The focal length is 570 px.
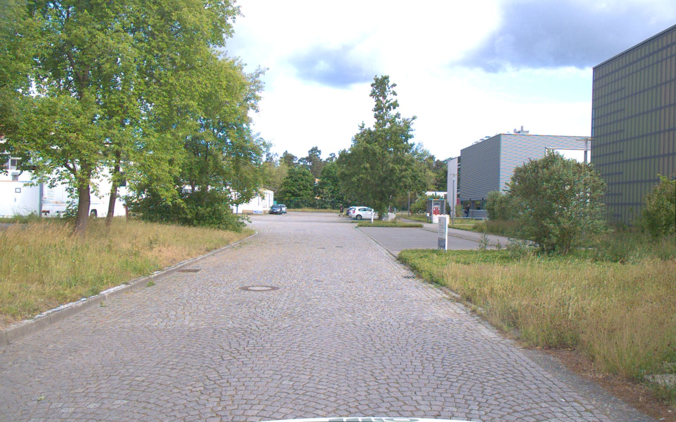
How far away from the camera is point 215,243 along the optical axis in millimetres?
20532

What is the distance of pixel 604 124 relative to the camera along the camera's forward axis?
116 feet

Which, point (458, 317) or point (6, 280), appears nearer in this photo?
point (458, 317)

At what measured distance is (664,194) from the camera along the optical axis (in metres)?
14.5

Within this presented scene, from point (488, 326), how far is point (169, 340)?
4162 millimetres

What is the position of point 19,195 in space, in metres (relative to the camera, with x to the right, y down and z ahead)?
(-19.68, -0.71, 34.55)

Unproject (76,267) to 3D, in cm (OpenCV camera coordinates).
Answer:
(-490, 104, 1041)

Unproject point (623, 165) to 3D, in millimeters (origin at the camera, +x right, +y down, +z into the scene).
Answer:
(16244, -2364, 33024)

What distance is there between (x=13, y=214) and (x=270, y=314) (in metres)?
32.5

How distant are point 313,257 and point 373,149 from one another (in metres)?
35.8

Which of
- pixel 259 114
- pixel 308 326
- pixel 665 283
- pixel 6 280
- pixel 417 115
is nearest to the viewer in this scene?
pixel 308 326

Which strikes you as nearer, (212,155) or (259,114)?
(212,155)

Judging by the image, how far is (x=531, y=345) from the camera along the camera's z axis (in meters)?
6.55

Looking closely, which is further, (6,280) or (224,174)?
(224,174)

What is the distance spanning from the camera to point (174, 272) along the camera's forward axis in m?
13.4

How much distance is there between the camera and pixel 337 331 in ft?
23.2

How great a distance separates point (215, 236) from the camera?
77.3 feet

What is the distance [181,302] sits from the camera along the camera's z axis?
9.29 m

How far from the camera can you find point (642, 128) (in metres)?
31.1

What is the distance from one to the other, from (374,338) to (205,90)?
14255mm

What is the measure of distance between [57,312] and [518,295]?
642 cm

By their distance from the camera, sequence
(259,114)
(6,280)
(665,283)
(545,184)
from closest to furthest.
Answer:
(6,280) < (665,283) < (545,184) < (259,114)

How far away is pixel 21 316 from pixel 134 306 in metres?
2.11
